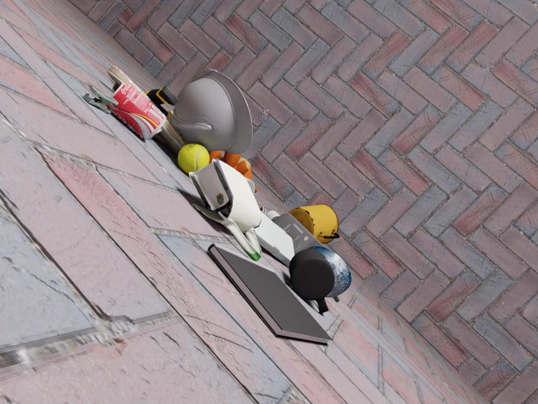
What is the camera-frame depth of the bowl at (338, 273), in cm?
104.0
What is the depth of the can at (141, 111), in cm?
98.4
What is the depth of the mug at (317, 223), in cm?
125.4
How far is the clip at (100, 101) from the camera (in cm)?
90.8
